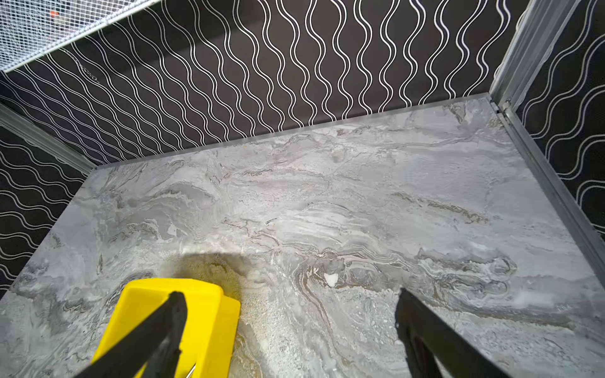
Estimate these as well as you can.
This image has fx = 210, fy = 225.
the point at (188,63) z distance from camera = 451 mm
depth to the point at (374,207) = 354 mm
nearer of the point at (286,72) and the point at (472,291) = the point at (472,291)
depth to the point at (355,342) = 270 mm
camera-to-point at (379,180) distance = 377 mm
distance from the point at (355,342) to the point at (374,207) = 184 mm
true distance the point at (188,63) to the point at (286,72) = 210 mm
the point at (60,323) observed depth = 427 mm
